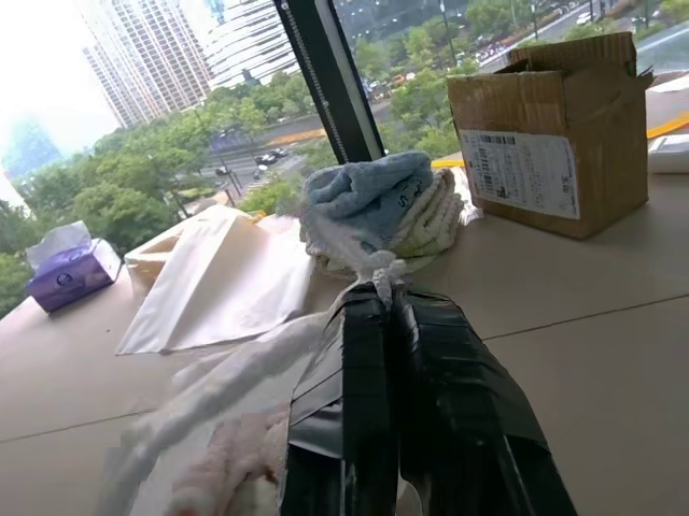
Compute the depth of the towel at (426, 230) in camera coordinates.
38.6 cm
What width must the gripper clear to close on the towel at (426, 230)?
5.0 cm
